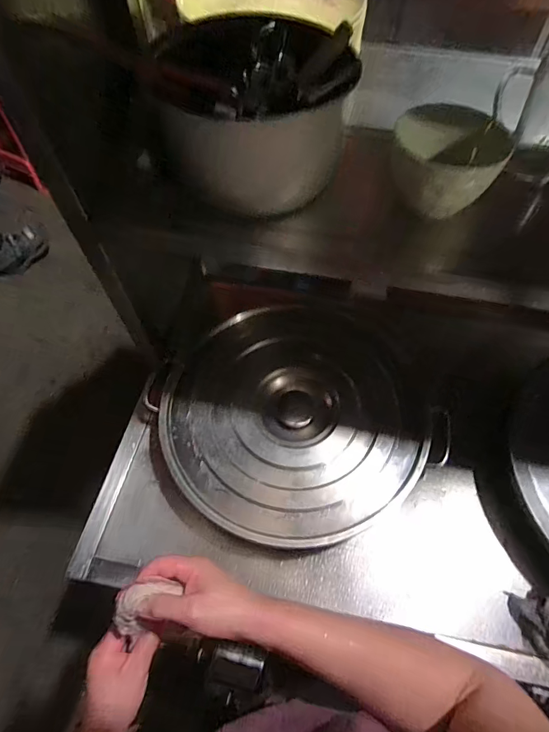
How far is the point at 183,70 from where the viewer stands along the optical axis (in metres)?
0.449

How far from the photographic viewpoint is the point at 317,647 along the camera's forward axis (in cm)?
32.6

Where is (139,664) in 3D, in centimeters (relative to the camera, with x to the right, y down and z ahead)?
(-13.2, 29.4, 37.4)

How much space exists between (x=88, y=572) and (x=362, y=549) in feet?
1.295

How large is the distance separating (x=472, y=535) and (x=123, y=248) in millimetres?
631

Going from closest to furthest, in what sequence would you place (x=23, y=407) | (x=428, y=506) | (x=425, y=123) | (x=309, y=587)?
(x=425, y=123) → (x=309, y=587) → (x=428, y=506) → (x=23, y=407)

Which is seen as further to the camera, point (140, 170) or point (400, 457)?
point (400, 457)

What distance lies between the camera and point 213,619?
12.84 inches

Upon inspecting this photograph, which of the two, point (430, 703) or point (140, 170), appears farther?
point (140, 170)

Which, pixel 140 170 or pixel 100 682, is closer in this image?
pixel 100 682

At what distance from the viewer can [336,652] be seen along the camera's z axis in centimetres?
32.2

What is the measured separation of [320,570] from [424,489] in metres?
0.205

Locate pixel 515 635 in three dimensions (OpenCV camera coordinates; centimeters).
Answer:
(32.3, 36.3, 49.8)

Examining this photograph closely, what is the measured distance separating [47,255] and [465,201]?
6.860 ft

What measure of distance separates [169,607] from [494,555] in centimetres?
47.6

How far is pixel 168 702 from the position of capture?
0.649 metres

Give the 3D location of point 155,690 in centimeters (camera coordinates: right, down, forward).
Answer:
(-20.7, 56.5, 65.7)

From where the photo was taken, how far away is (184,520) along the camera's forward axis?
58.9 cm

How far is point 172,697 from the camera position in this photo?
0.654 meters

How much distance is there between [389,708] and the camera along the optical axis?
298 mm

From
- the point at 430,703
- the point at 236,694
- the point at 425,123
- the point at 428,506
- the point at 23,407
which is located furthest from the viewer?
the point at 23,407

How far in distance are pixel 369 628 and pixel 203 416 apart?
0.377 meters

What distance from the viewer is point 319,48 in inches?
16.31
